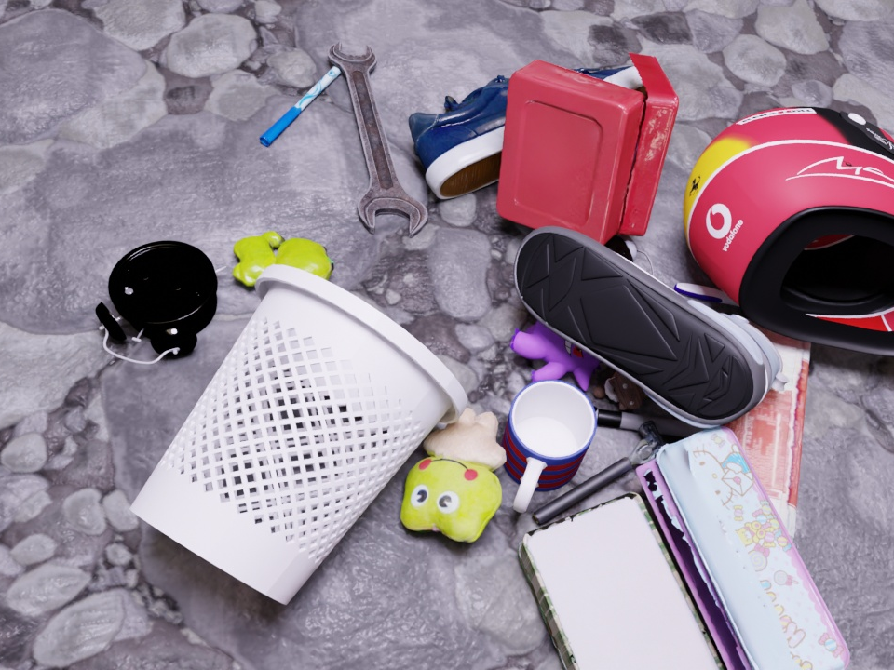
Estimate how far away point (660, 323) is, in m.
0.741
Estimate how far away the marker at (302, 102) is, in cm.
93.8
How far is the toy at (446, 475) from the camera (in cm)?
72.6
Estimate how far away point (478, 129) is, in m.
0.875
